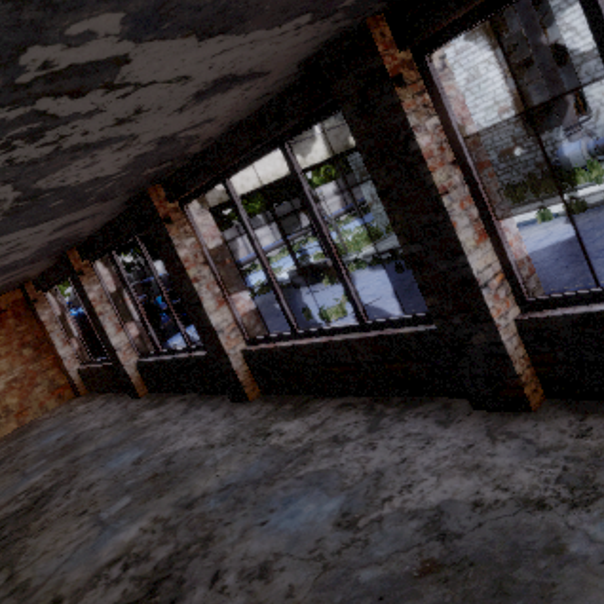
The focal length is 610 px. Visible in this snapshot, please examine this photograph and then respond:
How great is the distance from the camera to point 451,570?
349 centimetres

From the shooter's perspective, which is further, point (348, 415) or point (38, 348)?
point (38, 348)

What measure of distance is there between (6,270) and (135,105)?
24.7ft

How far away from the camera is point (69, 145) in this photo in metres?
4.04

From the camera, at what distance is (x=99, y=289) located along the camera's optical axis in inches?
470

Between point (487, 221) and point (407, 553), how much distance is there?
243cm

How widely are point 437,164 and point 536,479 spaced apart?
2.27m

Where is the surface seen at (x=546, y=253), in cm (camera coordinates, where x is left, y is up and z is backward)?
(-556, 113, -1376)

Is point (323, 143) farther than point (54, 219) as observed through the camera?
Yes

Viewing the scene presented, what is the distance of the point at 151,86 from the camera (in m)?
3.55

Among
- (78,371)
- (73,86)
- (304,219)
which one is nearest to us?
(73,86)

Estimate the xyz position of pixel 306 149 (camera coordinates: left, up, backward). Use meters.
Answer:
(-0.20, 6.10, -23.76)

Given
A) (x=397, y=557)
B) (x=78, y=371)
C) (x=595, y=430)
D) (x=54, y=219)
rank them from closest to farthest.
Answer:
(x=397, y=557), (x=595, y=430), (x=54, y=219), (x=78, y=371)

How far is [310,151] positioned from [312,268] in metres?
4.75

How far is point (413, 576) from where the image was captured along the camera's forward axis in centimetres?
359

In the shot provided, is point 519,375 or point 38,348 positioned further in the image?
point 38,348

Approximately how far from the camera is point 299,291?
83.1 ft

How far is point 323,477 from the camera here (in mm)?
5285

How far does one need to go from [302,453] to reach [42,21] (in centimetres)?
465

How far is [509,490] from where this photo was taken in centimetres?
393

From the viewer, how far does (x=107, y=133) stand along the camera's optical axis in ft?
13.8

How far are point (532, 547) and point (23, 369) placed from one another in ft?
49.0

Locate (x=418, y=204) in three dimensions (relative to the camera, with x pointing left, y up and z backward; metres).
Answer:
(-0.90, 0.76, -4.63)
